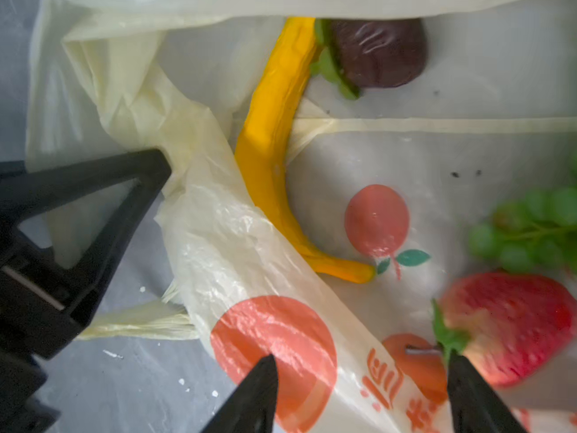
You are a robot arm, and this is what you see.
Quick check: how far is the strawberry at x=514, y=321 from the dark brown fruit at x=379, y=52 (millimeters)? about 144 mm
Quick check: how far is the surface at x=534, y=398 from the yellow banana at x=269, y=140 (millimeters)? about 185 mm
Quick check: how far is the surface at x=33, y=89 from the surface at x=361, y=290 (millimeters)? about 177 mm
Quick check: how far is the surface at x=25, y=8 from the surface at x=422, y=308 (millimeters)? about 418 mm
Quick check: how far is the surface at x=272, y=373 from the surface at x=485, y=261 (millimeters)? about 136 mm
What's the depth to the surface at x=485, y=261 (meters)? about 0.158 m
